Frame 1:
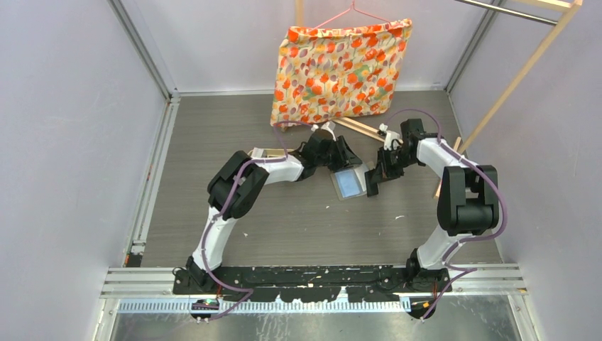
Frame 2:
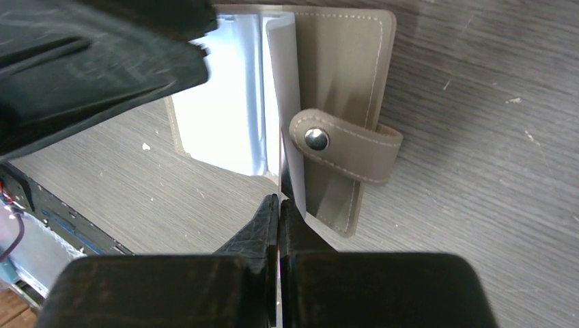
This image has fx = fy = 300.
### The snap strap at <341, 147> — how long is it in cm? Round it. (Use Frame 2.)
4 centimetres

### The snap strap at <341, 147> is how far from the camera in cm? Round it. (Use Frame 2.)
12 centimetres

